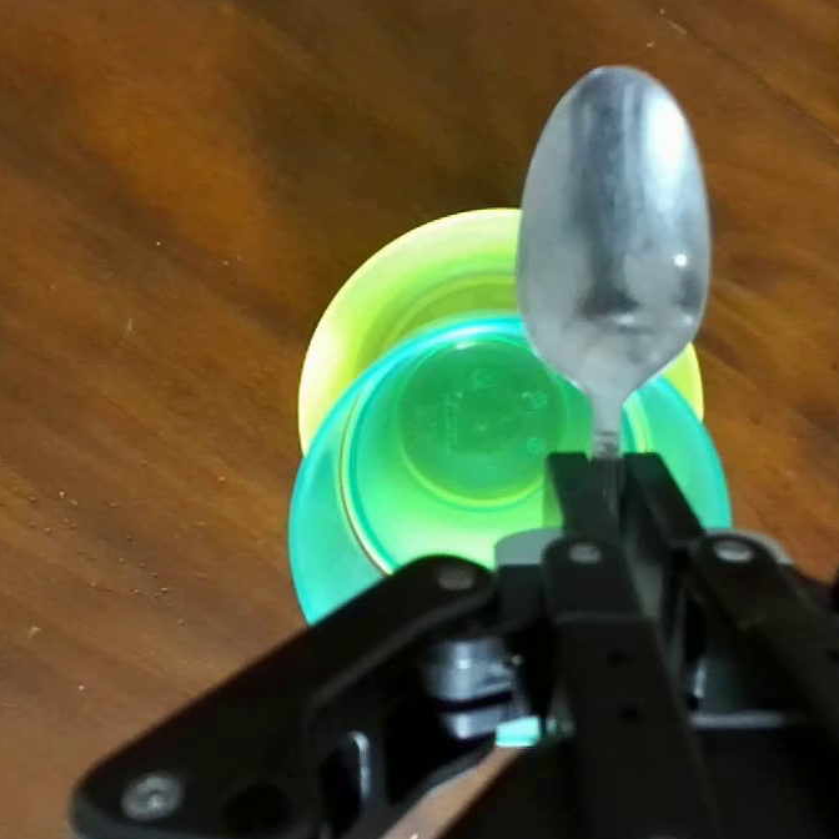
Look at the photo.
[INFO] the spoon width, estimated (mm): 35
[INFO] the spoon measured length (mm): 69
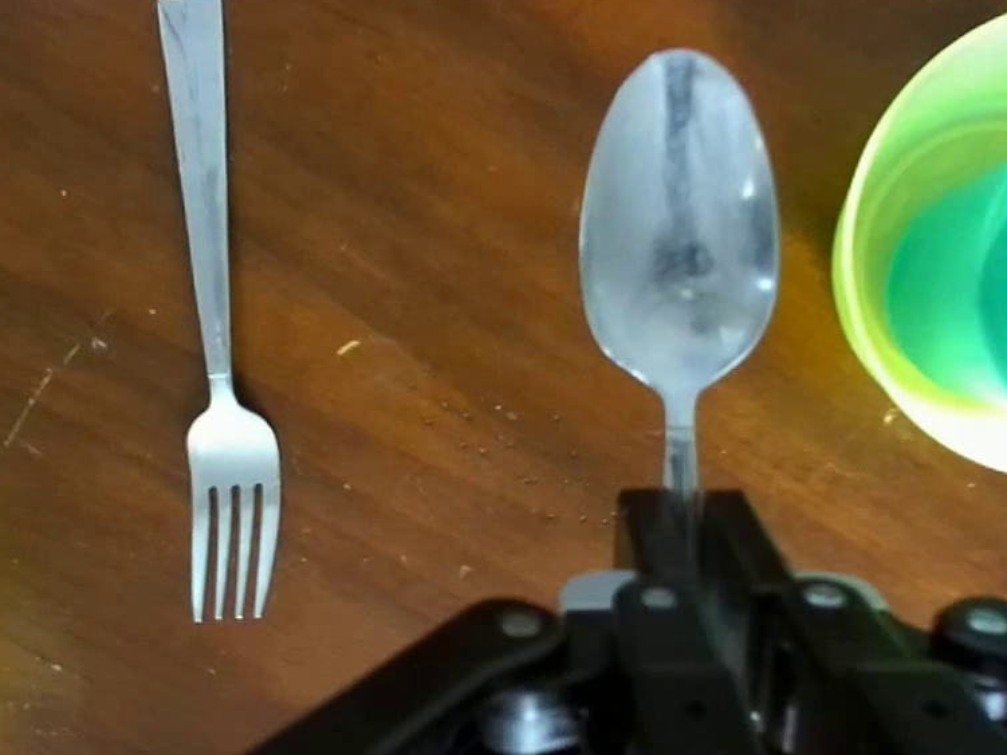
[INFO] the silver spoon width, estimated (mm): 34
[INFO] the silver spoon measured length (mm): 76
